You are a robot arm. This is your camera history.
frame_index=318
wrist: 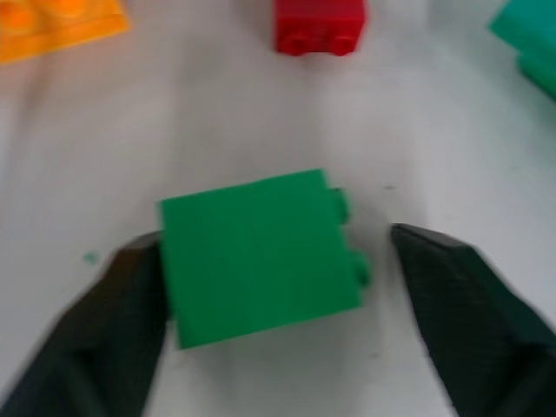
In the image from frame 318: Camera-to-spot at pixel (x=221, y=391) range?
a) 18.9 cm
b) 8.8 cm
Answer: b)
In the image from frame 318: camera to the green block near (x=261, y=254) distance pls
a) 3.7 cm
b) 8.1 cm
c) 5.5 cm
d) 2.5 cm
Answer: b)
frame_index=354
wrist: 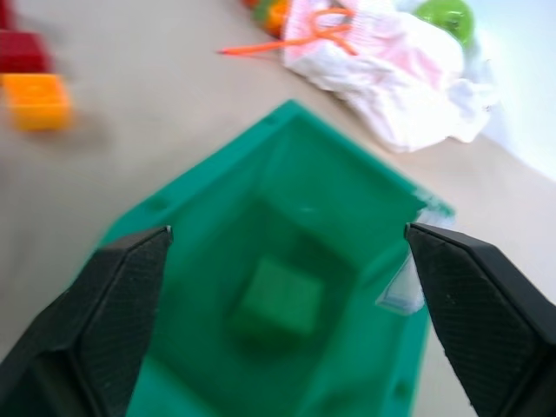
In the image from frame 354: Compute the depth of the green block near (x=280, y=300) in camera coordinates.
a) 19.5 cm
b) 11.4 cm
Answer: a)
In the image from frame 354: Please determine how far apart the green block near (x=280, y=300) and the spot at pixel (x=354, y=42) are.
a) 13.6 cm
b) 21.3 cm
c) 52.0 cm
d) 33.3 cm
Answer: d)
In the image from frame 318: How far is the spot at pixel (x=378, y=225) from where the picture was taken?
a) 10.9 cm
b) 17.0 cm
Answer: a)
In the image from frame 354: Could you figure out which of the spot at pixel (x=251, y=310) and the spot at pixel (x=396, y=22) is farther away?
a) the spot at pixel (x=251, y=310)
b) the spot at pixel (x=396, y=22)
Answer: b)
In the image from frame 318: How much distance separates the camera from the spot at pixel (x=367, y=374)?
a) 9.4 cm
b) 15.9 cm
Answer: a)
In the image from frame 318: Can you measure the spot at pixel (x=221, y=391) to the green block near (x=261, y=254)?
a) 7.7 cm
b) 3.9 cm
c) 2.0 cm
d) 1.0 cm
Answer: b)
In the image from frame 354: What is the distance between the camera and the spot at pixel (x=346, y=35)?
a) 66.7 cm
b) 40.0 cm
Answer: b)
